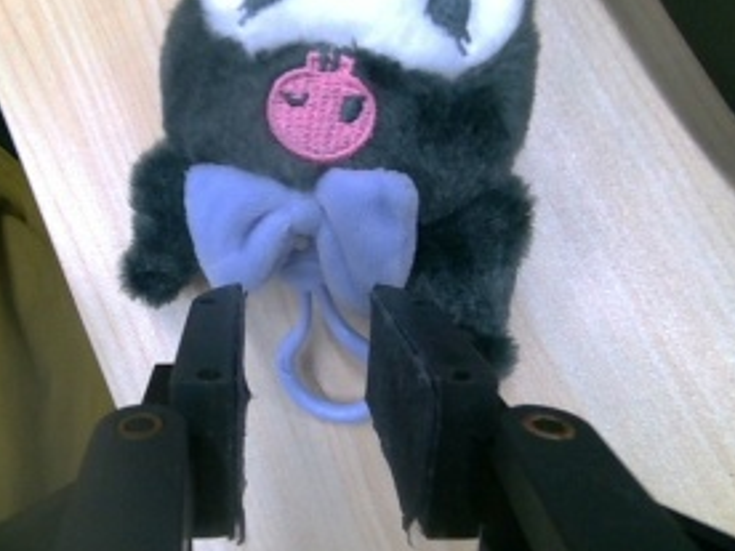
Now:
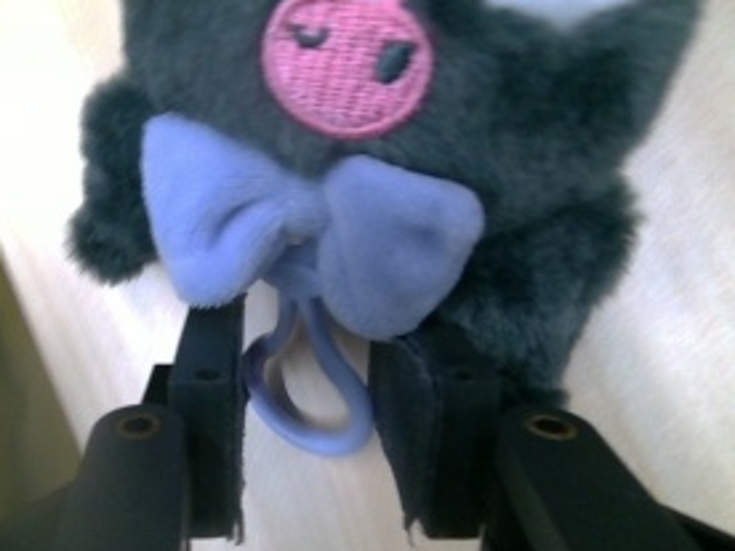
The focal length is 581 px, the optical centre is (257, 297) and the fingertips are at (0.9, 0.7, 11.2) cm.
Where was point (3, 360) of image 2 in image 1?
[30, 345]
